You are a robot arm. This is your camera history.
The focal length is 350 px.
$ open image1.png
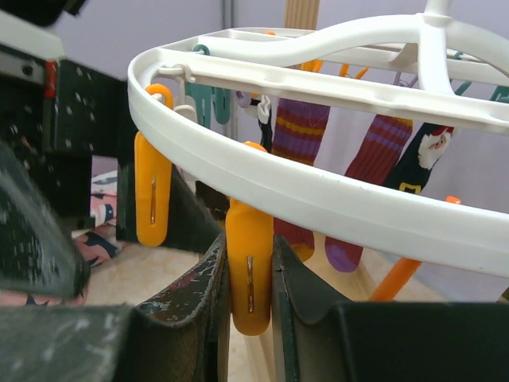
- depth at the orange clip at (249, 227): 10.7cm
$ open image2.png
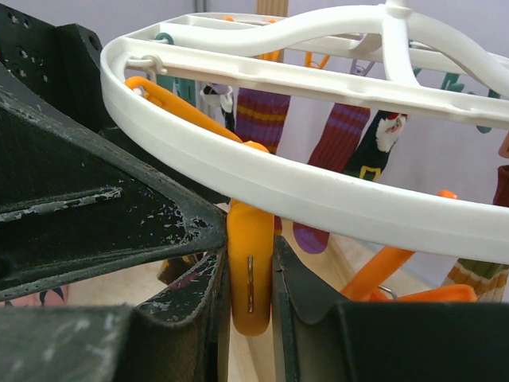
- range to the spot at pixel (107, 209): 10.9cm
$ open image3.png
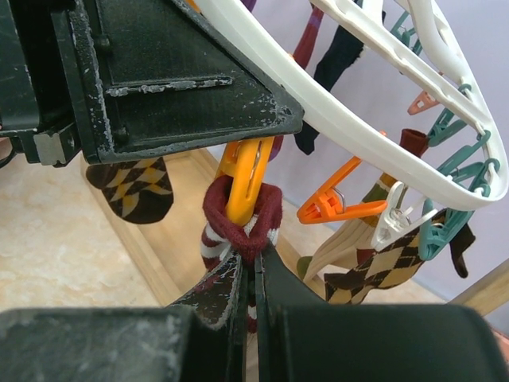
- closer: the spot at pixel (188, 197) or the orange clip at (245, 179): The orange clip at (245, 179)
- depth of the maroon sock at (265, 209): 14.5cm
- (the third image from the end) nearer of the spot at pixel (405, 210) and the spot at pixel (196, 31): The spot at pixel (405, 210)
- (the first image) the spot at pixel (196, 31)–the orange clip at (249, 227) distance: 79.5cm
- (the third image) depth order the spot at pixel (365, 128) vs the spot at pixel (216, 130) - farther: The spot at pixel (365, 128)
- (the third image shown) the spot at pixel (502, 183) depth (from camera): 25.4cm
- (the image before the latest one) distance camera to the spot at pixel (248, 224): 10.8cm
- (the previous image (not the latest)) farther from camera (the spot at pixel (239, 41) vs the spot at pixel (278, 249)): The spot at pixel (239, 41)
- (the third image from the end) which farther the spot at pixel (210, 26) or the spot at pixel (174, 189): The spot at pixel (210, 26)
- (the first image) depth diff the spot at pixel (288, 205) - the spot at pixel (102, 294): -52.5cm
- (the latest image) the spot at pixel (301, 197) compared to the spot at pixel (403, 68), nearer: The spot at pixel (403, 68)
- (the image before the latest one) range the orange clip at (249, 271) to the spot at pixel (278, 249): 1.3cm
